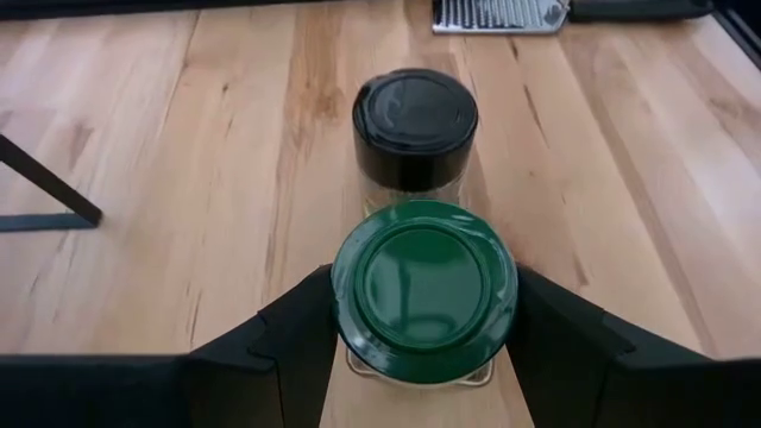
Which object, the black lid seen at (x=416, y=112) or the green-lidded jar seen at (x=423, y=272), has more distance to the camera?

The black lid.

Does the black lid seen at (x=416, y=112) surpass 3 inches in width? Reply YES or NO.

NO.

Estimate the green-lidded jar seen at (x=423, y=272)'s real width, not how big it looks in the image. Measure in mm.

Around 41 millimetres.

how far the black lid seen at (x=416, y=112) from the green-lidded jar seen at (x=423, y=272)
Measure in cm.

Around 7 centimetres.

